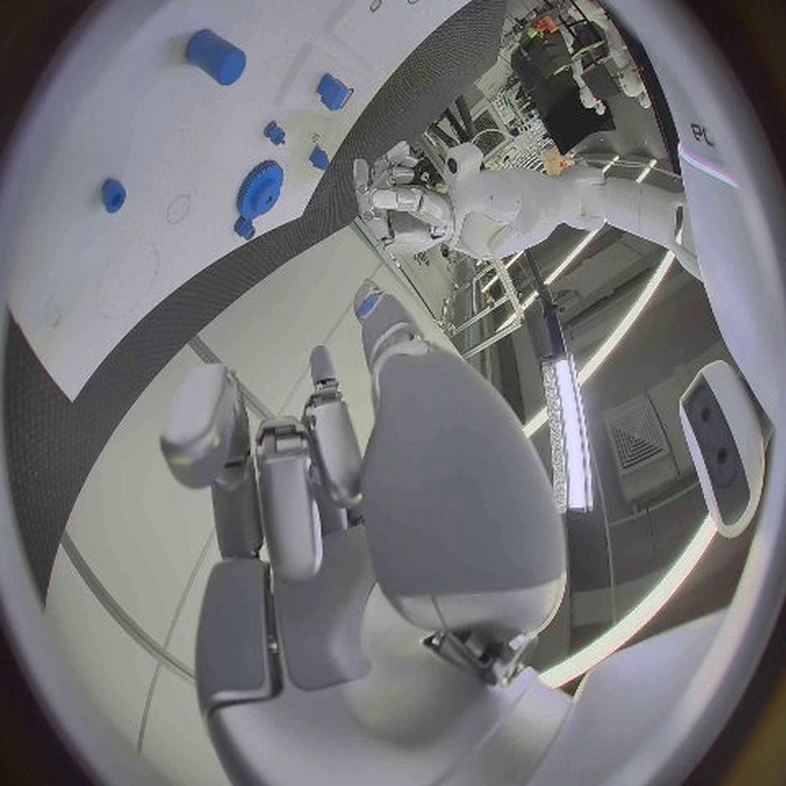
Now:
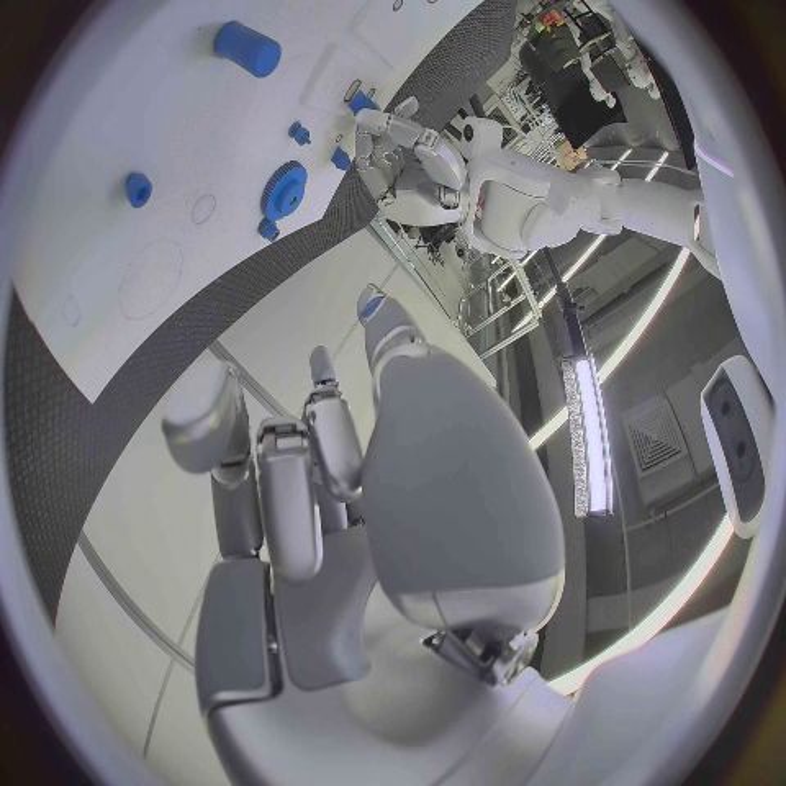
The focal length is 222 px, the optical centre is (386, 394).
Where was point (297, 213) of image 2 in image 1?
[273, 212]
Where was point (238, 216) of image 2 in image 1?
[213, 216]
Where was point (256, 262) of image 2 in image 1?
[233, 260]
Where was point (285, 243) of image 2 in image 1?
[264, 241]
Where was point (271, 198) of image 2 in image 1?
[246, 198]
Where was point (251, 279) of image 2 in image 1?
[229, 276]
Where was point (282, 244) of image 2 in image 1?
[260, 242]
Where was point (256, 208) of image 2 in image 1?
[231, 208]
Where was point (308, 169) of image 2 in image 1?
[284, 168]
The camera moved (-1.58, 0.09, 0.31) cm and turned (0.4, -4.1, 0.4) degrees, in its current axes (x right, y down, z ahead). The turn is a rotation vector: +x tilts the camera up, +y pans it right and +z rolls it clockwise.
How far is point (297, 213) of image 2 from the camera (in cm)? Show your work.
Same point in image 1: (273, 212)
Lens distortion: too large to triangulate
Estimated depth ≈ 27.7 cm
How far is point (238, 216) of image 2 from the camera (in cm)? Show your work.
Same point in image 1: (213, 216)
Lens distortion: too large to triangulate
Estimated depth ≈ 17.0 cm
